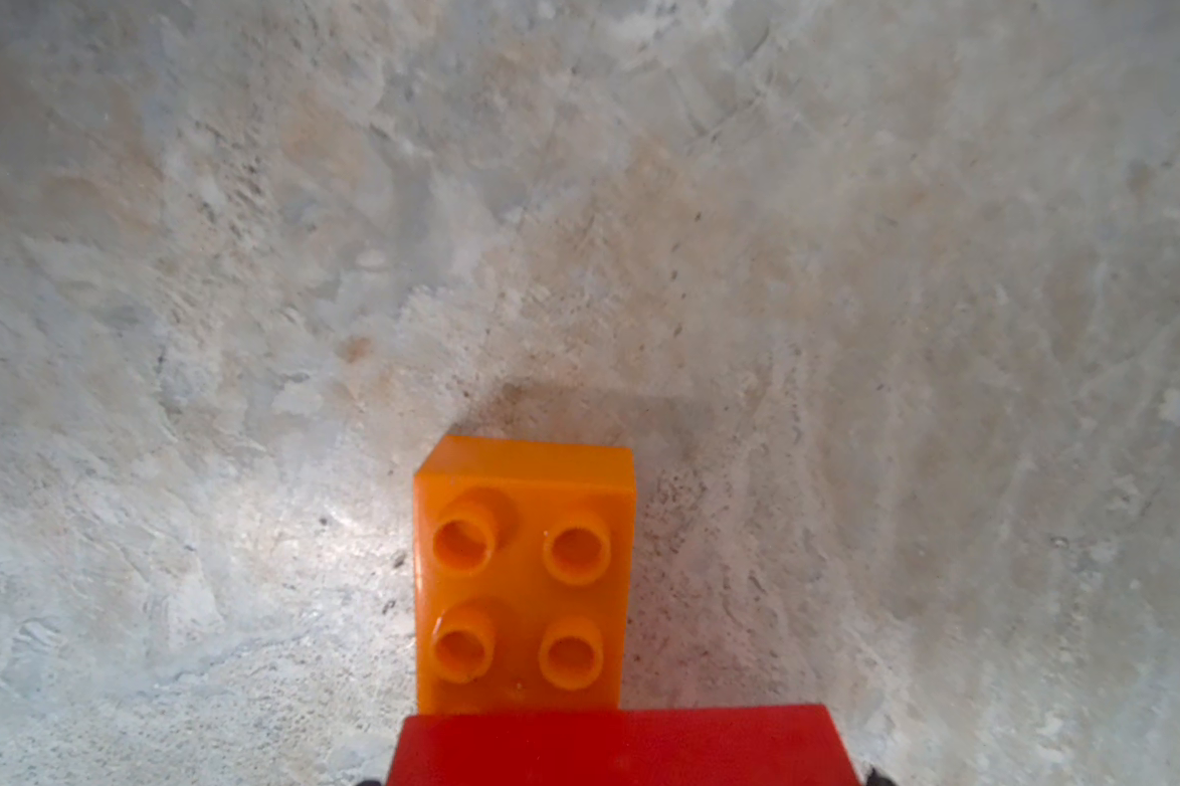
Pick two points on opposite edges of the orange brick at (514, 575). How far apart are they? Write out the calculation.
Real span ≈ 2.9 cm
Opposite edges: (415, 575), (629, 575)
Span in pixels = 629 − 415 = 214 px
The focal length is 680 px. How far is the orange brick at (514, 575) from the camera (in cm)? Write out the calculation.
Depth = focal length × real span ÷ span in pixels = 680 × 2.9 ÷ 214 = 9.2 cm
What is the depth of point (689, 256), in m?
0.11
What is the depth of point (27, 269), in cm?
10.8
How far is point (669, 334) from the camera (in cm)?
11.0
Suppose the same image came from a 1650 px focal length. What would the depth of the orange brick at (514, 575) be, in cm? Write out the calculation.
Depth = focal length × real span ÷ span in pixels = 1650 × 2.9 ÷ 214 = 22.4 cm
